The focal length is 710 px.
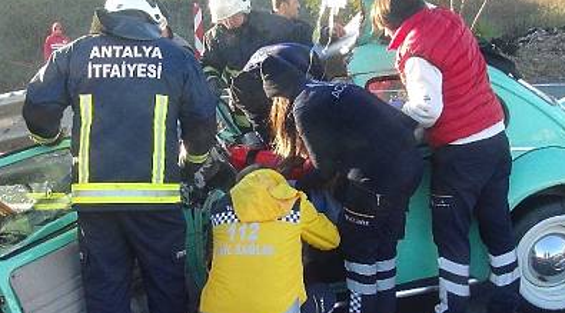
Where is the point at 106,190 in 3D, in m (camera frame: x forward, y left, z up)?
(3.04, 0.76, -0.15)

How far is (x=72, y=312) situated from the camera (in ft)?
10.4

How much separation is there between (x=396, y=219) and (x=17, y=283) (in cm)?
177

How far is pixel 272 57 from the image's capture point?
3427 millimetres

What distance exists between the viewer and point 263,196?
3126 mm

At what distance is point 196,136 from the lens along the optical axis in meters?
3.31

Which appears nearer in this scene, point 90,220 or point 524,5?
point 90,220

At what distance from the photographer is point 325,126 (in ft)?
10.9

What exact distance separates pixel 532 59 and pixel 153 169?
49.4 feet

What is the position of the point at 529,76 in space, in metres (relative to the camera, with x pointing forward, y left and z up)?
(15.39, -5.30, 1.71)

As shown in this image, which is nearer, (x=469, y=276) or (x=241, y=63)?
(x=469, y=276)

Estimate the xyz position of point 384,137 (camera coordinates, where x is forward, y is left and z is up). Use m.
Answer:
(3.31, -0.47, 0.09)

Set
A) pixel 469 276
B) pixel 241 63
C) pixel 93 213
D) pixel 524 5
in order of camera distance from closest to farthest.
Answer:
pixel 93 213, pixel 469 276, pixel 241 63, pixel 524 5

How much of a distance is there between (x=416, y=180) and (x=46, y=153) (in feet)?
5.77

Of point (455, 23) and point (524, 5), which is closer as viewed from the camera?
point (455, 23)

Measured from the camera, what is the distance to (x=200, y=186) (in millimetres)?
3530

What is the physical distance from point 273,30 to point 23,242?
10.6 ft

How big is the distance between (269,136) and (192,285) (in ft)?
2.94

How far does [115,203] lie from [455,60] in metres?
1.71

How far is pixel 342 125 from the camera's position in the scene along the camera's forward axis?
10.9 feet

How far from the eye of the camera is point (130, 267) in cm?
326

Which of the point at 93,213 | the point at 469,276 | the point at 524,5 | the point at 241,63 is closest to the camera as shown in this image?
the point at 93,213

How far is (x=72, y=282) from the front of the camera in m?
3.18
